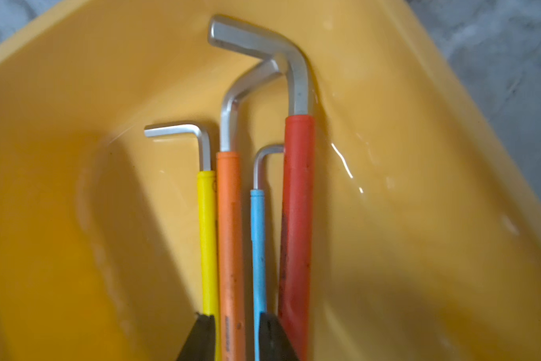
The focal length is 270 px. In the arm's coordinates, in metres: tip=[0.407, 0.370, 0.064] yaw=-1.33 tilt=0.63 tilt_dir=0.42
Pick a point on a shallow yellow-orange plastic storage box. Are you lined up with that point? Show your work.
Shallow yellow-orange plastic storage box: at (463, 318)
Spot straight below the gripper: (245, 310)
Error right in the picture ≈ 0.091 m
Error up in the picture ≈ -0.002 m
Picture right, in the arm's axes = (cos(yaw), sin(yaw)) = (cos(-1.33), sin(-1.33)) = (0.238, -0.971)
Picture up, in the arm's axes = (-sin(yaw), cos(yaw)) = (0.971, 0.238)
Move = error right × picture right + error up × picture up = 0.091 × (0.238, -0.971) + (-0.002) × (0.971, 0.238) = (0.020, -0.089) m
Goal = tip + move = (0.407, 0.370) + (0.020, -0.089) = (0.427, 0.281) m
Length of the move = √(0.020² + (-0.089)²) = 0.091 m
Lined up (within 0.02 m)? 0.091 ≥ 0.02, so no
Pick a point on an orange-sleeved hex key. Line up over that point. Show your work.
Orange-sleeved hex key: at (265, 72)
Spot straight below the gripper: (245, 310)
Error right in the picture ≈ 0.010 m
Error up in the picture ≈ 0.098 m
Picture right, in the arm's axes = (cos(yaw), sin(yaw)) = (cos(-1.33), sin(-1.33)) = (0.238, -0.971)
Picture up, in the arm's axes = (-sin(yaw), cos(yaw)) = (0.971, 0.238)
Move = error right × picture right + error up × picture up = 0.010 × (0.238, -0.971) + 0.098 × (0.971, 0.238) = (0.098, 0.014) m
Goal = tip + move = (0.407, 0.370) + (0.098, 0.014) = (0.505, 0.384) m
Length of the move = √(0.098² + 0.014²) = 0.099 m
Lined up already (within 0.02 m)? 0.099 ≥ 0.02, so no
